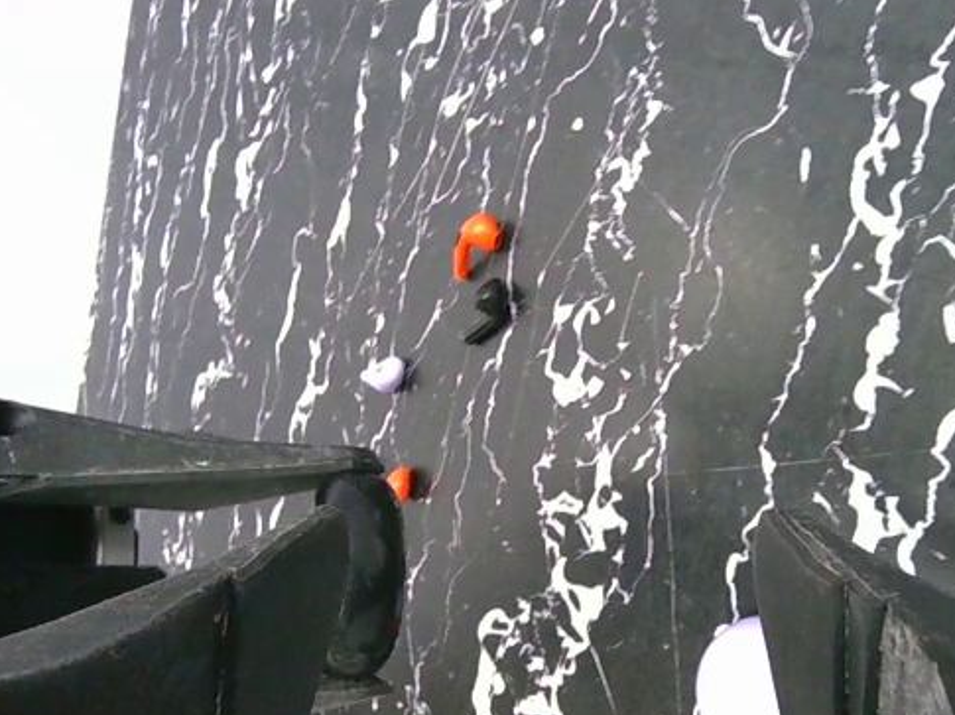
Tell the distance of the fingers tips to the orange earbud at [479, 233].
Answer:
203 millimeters in a straight line.
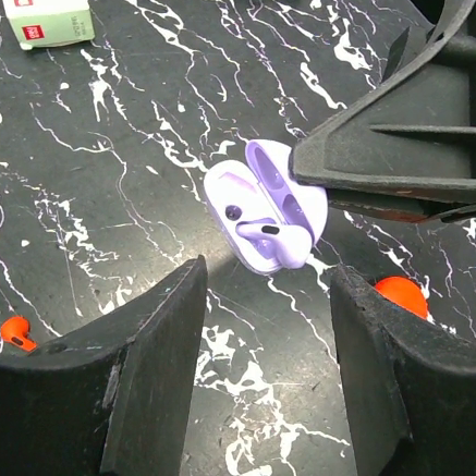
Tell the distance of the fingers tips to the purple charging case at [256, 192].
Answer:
37 millimeters in a straight line.
